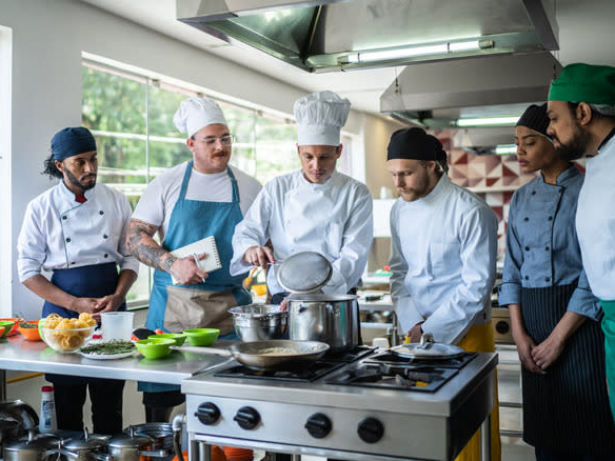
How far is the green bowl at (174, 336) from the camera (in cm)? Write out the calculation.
Endpoints: (156, 336), (186, 337)
Actual size ≈ 10.0 cm
Apparent size = √((186 - 156)² + (337 - 336)²) = 30 px
Focal length ≈ 680 px
Distance = focal length × actual size / apparent size = 680 × 10.0 / 30 = 226.7 cm
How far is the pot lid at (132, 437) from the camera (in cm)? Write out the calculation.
Endpoints: (109, 440), (152, 443)
Actual size ≈ 14.3 cm
Apparent size = √((152 - 109)² + (443 - 440)²) = 43 px
Distance = focal length × actual size / apparent size = 680 × 14.3 / 43 = 226.1 cm
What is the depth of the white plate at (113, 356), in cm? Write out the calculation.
Endpoints: (81, 355), (139, 353)
Actual size ≈ 17.9 cm
Apparent size = √((139 - 81)² + (355 - 353)²) = 58 px
Distance = focal length × actual size / apparent size = 680 × 17.9 / 58 = 209.9 cm
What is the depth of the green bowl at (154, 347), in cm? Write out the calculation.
Endpoints: (134, 344), (174, 344)
Actual size ≈ 12.4 cm
Apparent size = 174 - 134 = 40 px
Distance = focal length × actual size / apparent size = 680 × 12.4 / 40 = 210.8 cm
